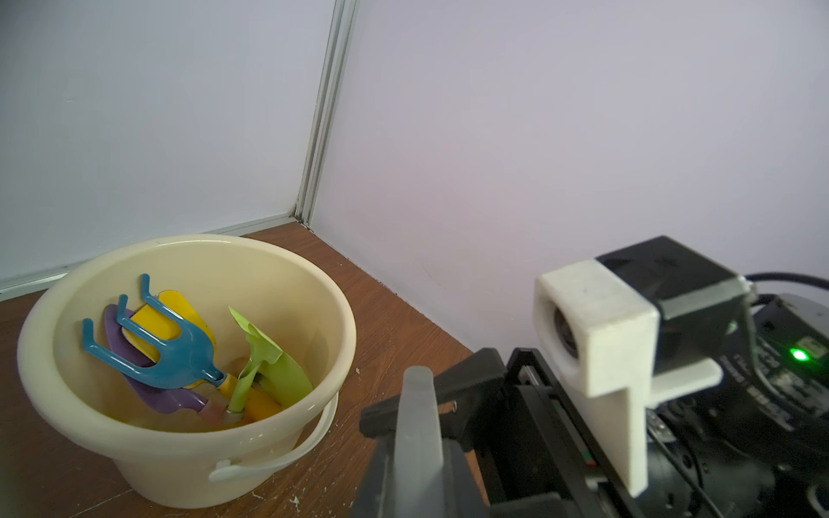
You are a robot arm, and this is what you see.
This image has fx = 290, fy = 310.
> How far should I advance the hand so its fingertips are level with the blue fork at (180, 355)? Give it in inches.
around 5.8 in
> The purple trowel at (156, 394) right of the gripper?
nope
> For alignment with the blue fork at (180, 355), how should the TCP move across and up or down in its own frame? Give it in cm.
left: 21.6 cm, then down: 9.1 cm
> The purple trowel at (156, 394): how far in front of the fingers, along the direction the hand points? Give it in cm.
around 12.3 cm
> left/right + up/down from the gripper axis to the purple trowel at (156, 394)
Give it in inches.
left: 8.9 in, then down: 4.4 in
